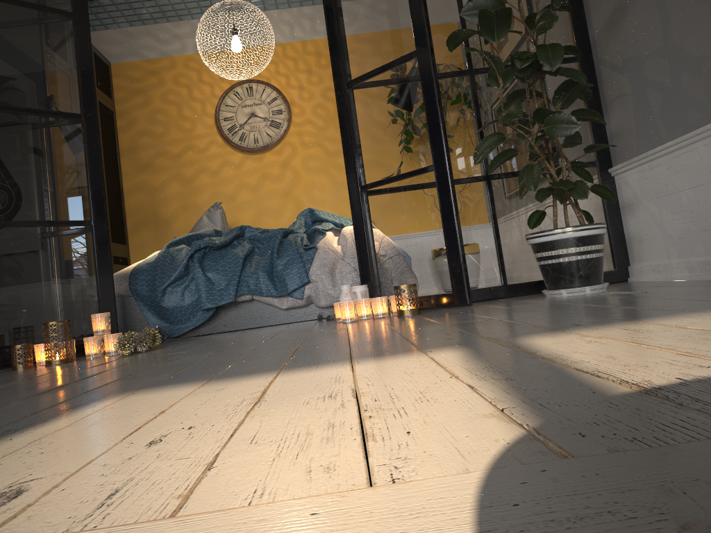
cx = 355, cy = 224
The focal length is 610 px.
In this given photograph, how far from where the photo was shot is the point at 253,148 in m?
5.88

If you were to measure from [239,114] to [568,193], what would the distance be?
12.7ft

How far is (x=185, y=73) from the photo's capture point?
5986 mm

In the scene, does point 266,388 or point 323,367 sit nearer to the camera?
point 266,388

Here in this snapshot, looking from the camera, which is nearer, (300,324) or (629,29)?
(629,29)

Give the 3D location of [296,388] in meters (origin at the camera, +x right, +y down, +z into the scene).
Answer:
(-0.10, 0.28, 1.07)

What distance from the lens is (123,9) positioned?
18.6 feet

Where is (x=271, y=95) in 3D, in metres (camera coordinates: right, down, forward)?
(-0.82, -1.25, 5.94)

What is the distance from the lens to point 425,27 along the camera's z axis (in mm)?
2857

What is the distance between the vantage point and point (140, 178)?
231 inches

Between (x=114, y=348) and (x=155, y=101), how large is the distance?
12.7ft

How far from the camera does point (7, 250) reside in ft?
9.20

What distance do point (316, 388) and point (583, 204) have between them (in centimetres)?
258

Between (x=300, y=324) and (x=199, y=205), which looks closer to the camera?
(x=300, y=324)

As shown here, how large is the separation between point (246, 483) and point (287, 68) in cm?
578

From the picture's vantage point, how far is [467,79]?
329cm

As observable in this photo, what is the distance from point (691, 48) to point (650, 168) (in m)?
0.62

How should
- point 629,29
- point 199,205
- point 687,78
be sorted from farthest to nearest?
point 199,205
point 629,29
point 687,78

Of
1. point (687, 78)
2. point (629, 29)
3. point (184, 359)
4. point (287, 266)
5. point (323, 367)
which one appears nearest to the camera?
point (323, 367)

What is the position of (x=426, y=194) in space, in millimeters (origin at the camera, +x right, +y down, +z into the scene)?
(334, -140, 2885)

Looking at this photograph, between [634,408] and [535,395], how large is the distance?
0.14 meters

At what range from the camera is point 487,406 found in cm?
72

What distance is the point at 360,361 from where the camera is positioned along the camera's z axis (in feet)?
4.31
